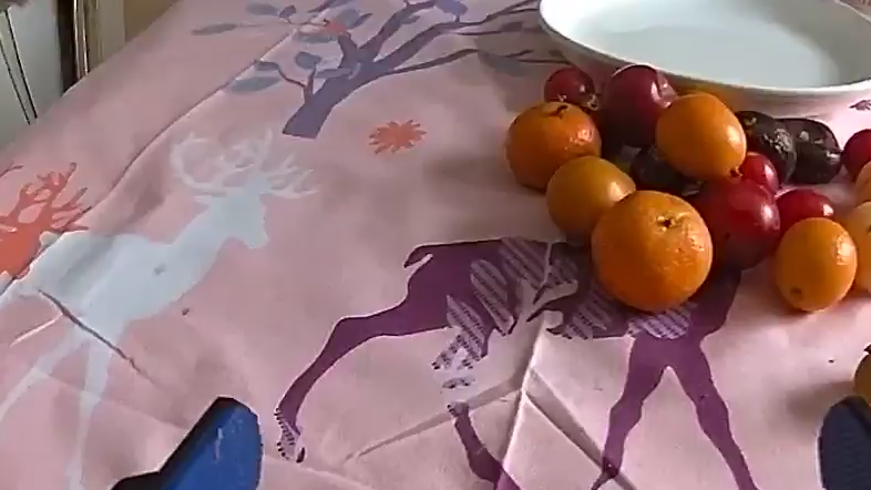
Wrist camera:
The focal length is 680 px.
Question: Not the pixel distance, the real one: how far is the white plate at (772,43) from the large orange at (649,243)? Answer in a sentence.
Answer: The distance separating the white plate at (772,43) and the large orange at (649,243) is roughly 0.320 m.

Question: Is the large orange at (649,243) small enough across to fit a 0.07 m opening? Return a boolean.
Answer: True

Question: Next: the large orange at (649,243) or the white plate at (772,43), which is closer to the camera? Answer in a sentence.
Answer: Comparing how far the large orange at (649,243) and the white plate at (772,43) are from the camera, the nearer is the large orange.

